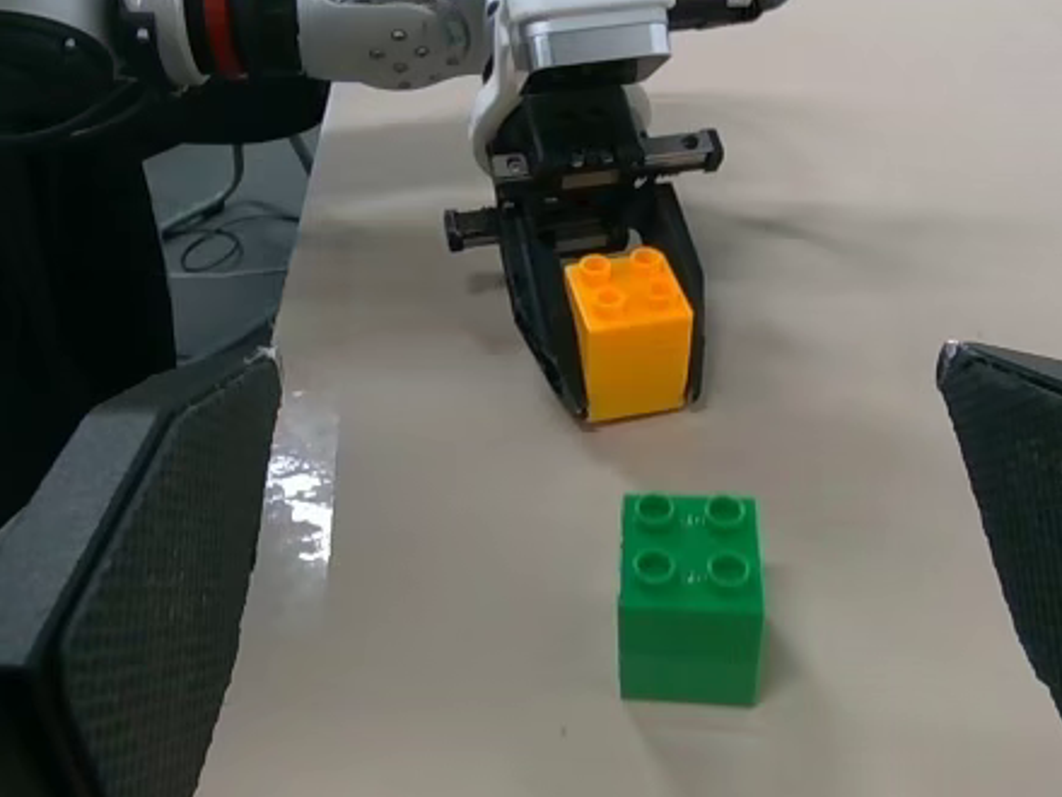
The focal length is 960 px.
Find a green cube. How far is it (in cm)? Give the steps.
Position in the image: (691, 568)
Edge pixels: (688, 700), (695, 495)
Size in the image = sqrt((695 - 688)^2 + (700 - 495)^2) = 205 px
Real size ≈ 4.6 cm
Distance from the camera = focal length * real size / size in the image = 960 * 4.6 / 205 = 21.5 cm
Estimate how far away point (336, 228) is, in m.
0.397
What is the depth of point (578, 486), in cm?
27.0
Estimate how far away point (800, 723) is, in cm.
21.1
